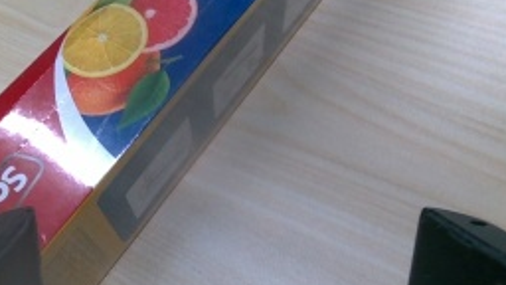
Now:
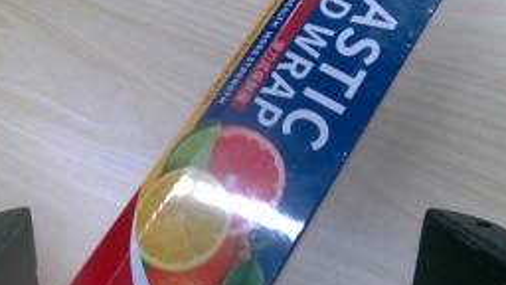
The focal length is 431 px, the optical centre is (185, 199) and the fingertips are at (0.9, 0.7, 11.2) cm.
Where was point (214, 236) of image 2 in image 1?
[130, 52]
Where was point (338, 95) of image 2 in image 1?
out of view
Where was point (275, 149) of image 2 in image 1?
out of view
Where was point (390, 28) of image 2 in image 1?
out of view
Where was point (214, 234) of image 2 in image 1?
[130, 51]
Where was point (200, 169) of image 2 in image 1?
[124, 4]
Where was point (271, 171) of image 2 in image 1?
[185, 7]
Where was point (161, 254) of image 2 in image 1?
[81, 64]
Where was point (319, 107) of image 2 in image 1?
out of view
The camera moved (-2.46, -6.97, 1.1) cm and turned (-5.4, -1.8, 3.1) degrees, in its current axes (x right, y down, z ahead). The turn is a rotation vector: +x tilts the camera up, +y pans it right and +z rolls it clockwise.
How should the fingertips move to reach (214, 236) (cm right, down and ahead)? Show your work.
Match in image 1: (130, 52)
Lens distortion: small
Without the rotation = (130, 52) rotated by (5.4, 1.8, -3.1) degrees = (133, 9)
Parallax in y = 9 - 236 = -227 px
Pixels from centre = 9 - 199 = -190 px
Depth = (focal length * move down - pixels from centre * move ahead) / parallax = (431 * (-6.97) - (-190) * 1.1) / (-227) = (-3004.07 - (-209)) / (-227) = -2795.07 / (-227) = 12.3 cm
Right of the camera = (x - centre x) * depth / focal length = (214 - 185) * 12.3 / 431 = 0.8 cm
Down from the camera = (y - centre y) * depth / focal length = (236 - 199) * 12.3 / 431 = 1.1 cm
From the fingertips = (right, down, depth) - fingertips = (0.8, 1.1, 12.3) - (0.9, 0.7, 11.2) = (-0.1, 0.4, 1.1) cm
Between the fingers? maybe
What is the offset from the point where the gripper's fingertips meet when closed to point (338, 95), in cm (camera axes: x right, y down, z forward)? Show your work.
Match in image 1: out of view, so can't triangulate
Depth by eye ~ 13.2 cm
Right of the camera = (x - centre x) * depth / focal length = (338 - 185) * 13.2 / 431 = 4.7 cm
Down from the camera = (y - centre y) * depth / focal length = (95 - 199) * 13.2 / 431 = -3.2 cm
From the fingertips = (right, down, depth) - fingertips = (4.7, -3.2, 13.2) - (0.9, 0.7, 11.2) = (3.8, -3.9, 2.0) cm
Between the fingers? no
